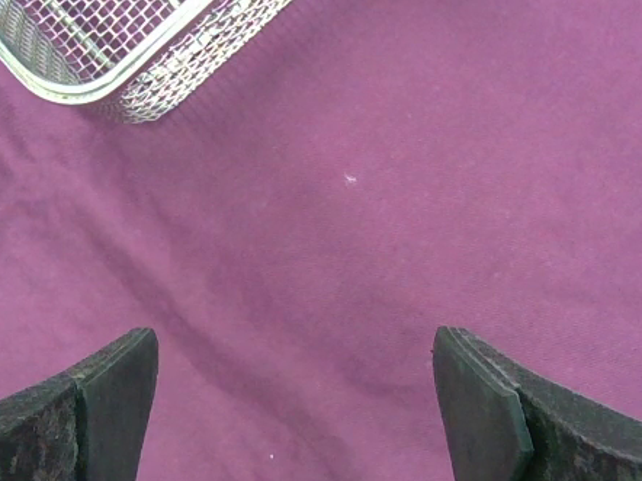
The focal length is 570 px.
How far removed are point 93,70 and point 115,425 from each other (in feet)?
0.66

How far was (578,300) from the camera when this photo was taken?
0.815 ft

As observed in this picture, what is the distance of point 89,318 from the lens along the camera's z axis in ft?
0.87

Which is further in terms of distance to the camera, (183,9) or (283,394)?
(283,394)

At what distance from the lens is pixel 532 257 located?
251 mm

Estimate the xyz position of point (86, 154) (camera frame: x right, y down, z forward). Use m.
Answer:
(-0.109, -0.040, 0.266)

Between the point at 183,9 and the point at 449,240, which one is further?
the point at 449,240

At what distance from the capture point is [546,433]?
8.0 cm

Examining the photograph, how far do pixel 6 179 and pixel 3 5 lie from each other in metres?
0.08

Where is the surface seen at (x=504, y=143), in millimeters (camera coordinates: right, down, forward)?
(81, -43, 254)

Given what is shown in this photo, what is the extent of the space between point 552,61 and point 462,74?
0.04 meters

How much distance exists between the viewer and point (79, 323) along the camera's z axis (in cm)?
26.5

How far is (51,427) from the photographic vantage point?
0.287 ft

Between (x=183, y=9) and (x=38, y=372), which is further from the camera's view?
(x=38, y=372)

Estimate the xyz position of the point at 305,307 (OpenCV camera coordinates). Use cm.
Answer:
(-0.7, 3.0, 25.7)

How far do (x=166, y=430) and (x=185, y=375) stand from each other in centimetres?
2.7

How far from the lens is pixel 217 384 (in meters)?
0.26

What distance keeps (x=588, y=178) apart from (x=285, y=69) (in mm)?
143

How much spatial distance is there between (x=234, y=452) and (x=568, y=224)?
18.1 centimetres

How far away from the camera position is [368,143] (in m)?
0.26

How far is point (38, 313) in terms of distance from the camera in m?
0.27
